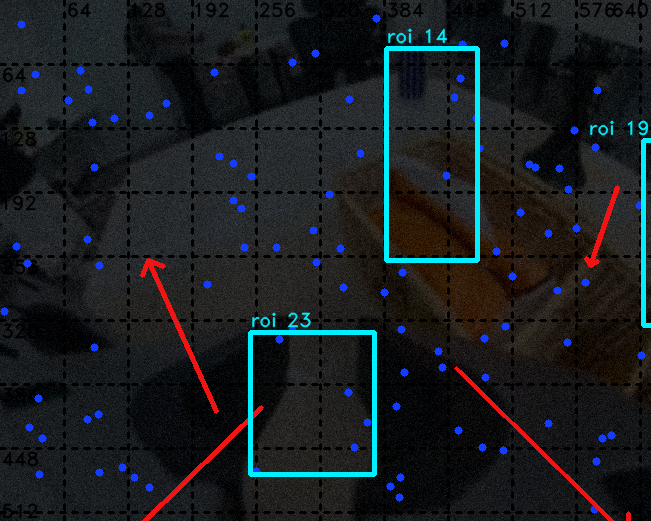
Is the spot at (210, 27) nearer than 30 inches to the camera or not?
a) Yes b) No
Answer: b
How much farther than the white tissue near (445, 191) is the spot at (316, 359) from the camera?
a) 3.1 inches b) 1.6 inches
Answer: b
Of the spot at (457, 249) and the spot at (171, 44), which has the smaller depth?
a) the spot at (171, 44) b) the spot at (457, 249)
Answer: b
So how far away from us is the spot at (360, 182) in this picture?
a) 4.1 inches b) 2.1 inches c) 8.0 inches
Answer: c
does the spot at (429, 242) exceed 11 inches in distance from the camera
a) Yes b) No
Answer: b
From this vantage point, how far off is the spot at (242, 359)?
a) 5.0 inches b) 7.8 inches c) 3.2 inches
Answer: c
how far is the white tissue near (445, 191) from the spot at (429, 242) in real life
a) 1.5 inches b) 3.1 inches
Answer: a
